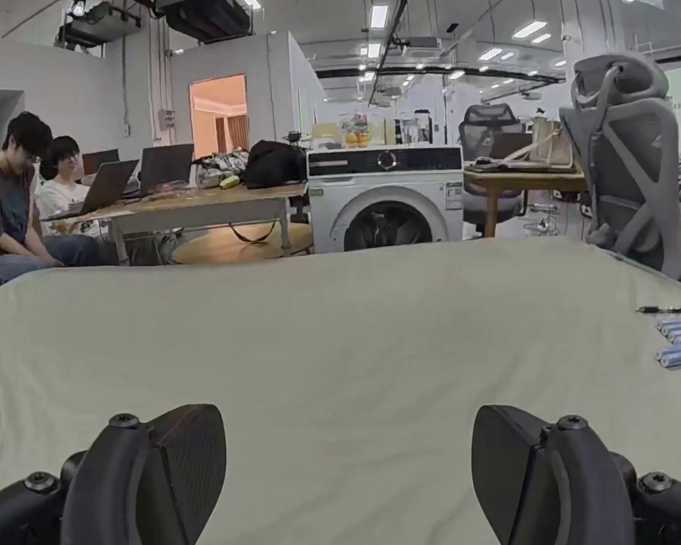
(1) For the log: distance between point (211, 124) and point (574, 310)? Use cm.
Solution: About 672cm apart.
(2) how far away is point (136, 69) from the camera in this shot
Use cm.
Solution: Roughly 456cm.
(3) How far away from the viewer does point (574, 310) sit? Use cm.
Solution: Depth: 51cm.
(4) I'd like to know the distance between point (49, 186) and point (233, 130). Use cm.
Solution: Around 504cm, point to point.
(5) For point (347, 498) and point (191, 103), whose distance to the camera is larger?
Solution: Point (191, 103) is the farther one.
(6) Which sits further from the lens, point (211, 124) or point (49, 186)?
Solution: That would be point (211, 124).
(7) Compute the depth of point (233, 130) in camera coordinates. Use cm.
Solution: It's roughly 596cm from the lens.
